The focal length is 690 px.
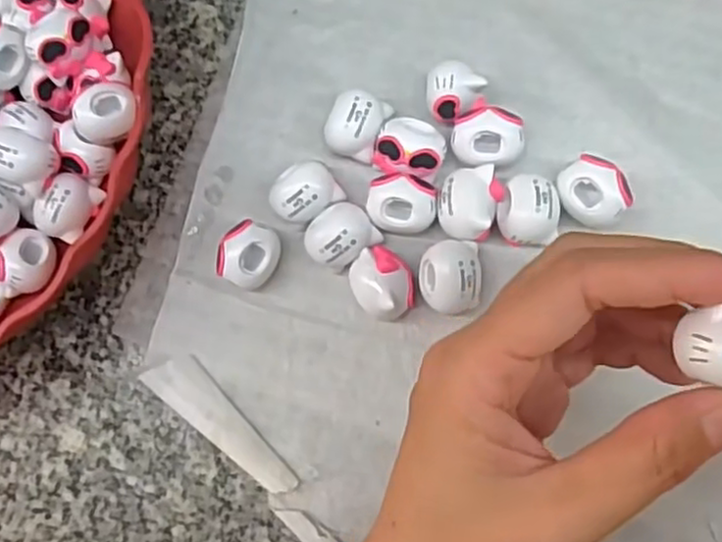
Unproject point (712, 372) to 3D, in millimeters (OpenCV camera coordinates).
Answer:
(77, 22, 155)

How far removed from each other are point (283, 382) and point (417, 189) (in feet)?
0.29

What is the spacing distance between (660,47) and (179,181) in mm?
194

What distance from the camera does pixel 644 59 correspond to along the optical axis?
26.3 cm

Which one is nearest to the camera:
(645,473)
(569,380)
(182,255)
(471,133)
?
(645,473)

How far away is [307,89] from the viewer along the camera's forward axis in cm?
28.3

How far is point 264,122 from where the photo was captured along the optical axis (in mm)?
282

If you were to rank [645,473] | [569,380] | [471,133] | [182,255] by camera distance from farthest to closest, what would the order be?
[182,255], [471,133], [569,380], [645,473]

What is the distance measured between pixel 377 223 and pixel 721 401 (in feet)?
0.43

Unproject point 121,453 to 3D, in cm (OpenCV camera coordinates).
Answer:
(-9.3, 7.1, 26.8)

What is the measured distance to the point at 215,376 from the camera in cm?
26.4

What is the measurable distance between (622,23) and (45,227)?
23.5cm

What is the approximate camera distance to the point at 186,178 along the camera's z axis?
0.28 metres

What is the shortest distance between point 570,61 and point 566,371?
0.13 metres

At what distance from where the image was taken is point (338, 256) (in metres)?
0.25

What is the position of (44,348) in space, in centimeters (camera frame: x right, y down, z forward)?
(-12.9, 3.1, 28.0)

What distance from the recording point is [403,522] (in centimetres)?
17.0

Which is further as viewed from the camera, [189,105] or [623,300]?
[189,105]

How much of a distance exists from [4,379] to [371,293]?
0.16 meters

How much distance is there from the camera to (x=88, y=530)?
264 millimetres

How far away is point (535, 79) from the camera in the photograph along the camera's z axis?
0.27 metres

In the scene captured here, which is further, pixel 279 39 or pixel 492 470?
pixel 279 39

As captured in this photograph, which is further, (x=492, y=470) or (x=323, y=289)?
(x=323, y=289)
